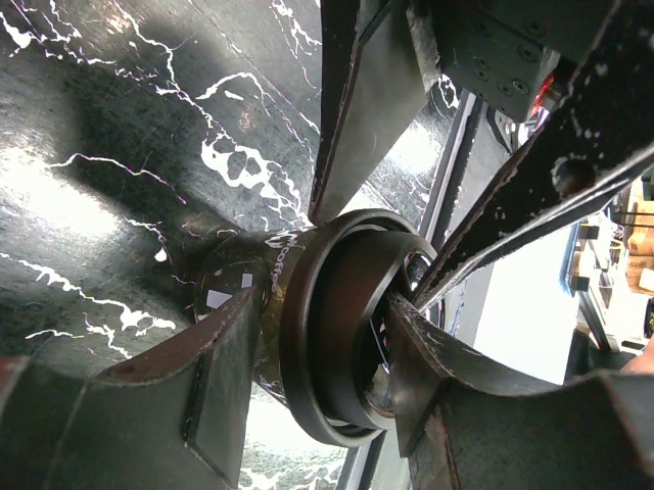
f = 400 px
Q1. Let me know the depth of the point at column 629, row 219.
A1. The point at column 629, row 219 sits about 3.279 metres away.

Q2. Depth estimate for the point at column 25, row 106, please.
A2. The camera is 0.147 metres from the point at column 25, row 106.

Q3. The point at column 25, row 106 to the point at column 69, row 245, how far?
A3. Around 0.054 metres, point to point.

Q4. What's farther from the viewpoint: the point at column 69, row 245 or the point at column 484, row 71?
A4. The more distant is the point at column 69, row 245.

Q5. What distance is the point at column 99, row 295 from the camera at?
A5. Roughly 0.170 metres from the viewpoint.

